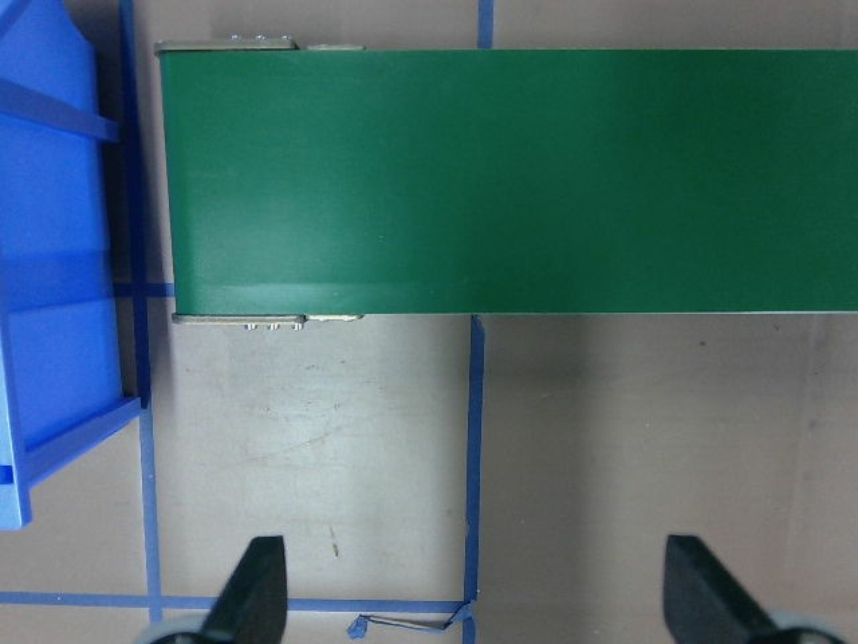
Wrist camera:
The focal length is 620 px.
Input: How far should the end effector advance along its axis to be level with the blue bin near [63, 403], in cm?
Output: 20.8cm.
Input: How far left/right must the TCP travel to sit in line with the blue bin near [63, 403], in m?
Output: Left by 0.234m.
